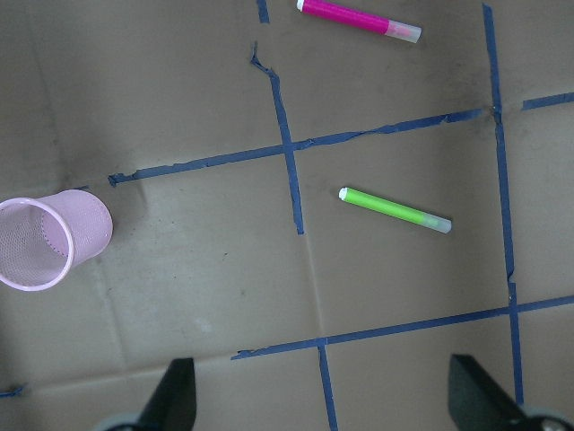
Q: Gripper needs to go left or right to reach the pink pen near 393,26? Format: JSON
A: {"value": "right"}
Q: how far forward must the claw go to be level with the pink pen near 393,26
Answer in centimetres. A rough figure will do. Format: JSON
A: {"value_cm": 30}
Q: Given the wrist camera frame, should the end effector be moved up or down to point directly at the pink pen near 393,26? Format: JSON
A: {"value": "up"}
